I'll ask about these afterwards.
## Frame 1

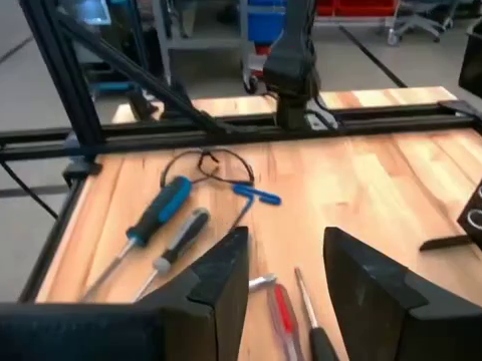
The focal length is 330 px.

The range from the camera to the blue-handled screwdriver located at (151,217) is 43.6 cm.
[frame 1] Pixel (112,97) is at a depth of 240.0 cm.
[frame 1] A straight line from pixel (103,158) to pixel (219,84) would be 200.3 cm long.
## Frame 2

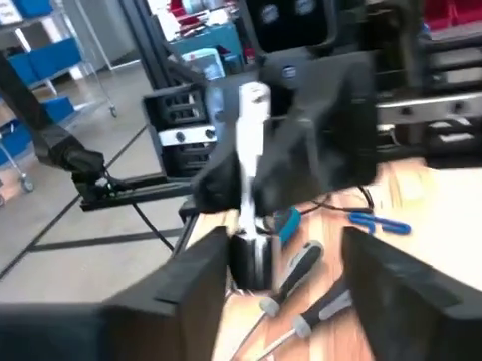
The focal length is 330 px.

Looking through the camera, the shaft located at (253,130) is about 11.8 cm away.
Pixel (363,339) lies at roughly 29.3 cm from the camera.
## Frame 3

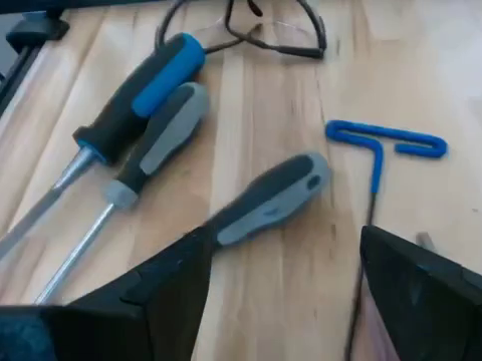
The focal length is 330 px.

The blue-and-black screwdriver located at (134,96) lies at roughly 22.0 cm from the camera.
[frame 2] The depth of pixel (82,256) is 199.6 cm.
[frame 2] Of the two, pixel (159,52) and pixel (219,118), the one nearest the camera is pixel (219,118).
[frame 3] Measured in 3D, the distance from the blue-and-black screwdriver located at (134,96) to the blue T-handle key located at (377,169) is 16.6 cm.
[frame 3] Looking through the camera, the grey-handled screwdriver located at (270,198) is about 17.4 cm away.
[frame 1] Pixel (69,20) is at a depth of 45.4 cm.
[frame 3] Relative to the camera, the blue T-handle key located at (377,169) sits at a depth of 20.2 cm.
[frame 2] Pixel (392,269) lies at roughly 7.3 cm from the camera.
